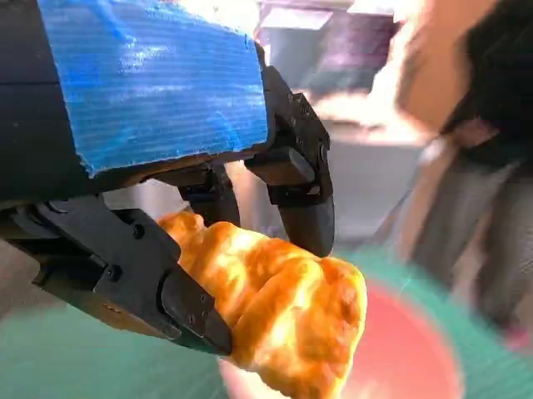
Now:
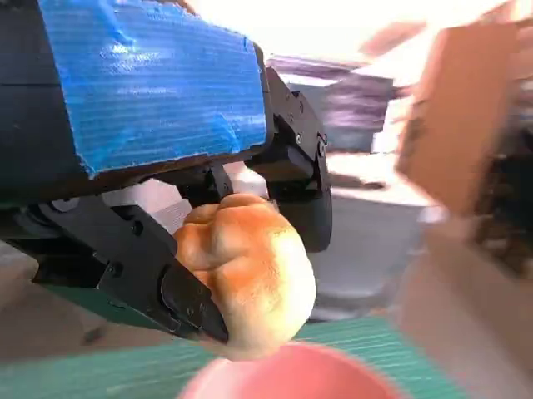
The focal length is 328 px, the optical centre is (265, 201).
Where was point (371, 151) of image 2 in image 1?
[369, 91]
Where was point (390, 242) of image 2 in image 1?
[390, 182]
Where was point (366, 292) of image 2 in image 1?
[368, 231]
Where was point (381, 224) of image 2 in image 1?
[382, 165]
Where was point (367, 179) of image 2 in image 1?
[367, 124]
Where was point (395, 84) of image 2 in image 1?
[394, 20]
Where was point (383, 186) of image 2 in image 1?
[382, 128]
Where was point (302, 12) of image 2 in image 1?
out of view
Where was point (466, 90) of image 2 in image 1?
[468, 18]
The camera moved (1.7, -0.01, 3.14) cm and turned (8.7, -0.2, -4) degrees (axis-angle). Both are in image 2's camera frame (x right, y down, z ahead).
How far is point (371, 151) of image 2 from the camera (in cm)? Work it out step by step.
In image 1: (369, 91)
Lens distortion: small
Without the rotation = (369, 91) rotated by (-8.7, 0.2, 4) degrees = (372, 151)
Shift in x = 372 - 371 = 1 px, too small to triangulate
Depth by eye: about 127.3 cm
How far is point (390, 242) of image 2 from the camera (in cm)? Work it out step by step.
In image 1: (390, 182)
Lens distortion: small
Without the rotation = (390, 182) rotated by (-8.7, 0.2, 4) degrees = (391, 241)
Shift in x = 391 - 390 = 1 px, too small to triangulate
Depth by eye: about 95.4 cm
